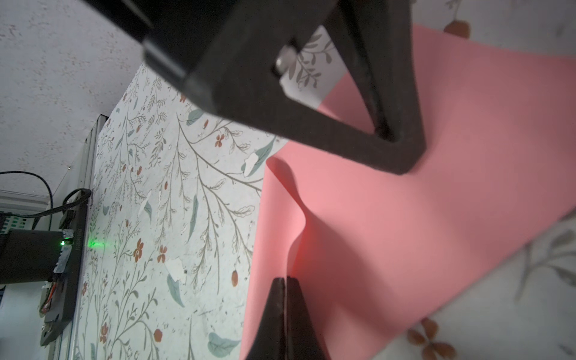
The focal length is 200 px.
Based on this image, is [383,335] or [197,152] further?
[197,152]

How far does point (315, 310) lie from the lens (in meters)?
0.090

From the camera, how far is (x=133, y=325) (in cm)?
16.7

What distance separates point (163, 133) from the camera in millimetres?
239

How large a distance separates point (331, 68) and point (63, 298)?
382 mm

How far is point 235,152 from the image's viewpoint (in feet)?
0.505

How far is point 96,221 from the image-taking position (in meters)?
0.287

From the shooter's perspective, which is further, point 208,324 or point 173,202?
point 173,202

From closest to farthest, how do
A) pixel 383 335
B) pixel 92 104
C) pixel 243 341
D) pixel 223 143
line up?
pixel 383 335 → pixel 243 341 → pixel 223 143 → pixel 92 104

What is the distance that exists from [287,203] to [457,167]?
0.075 meters

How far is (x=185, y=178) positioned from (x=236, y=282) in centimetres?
10.7

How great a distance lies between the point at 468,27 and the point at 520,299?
100 mm

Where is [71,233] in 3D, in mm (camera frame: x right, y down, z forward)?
(-310, 79, 290)

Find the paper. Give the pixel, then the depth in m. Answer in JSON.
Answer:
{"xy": [467, 156], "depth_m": 0.075}

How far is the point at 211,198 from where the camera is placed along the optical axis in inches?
6.12

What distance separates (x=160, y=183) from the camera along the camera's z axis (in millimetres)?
209

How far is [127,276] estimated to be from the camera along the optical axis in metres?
0.194

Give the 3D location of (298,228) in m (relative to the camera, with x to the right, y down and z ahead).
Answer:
(0.006, 0.026, 0.105)
